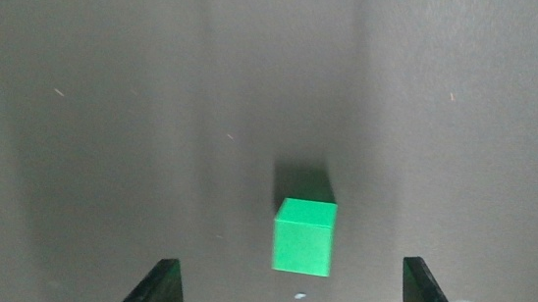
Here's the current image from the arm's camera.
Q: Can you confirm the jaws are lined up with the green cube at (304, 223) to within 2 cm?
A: Yes
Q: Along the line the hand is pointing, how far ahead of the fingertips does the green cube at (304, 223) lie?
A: 0.064 m
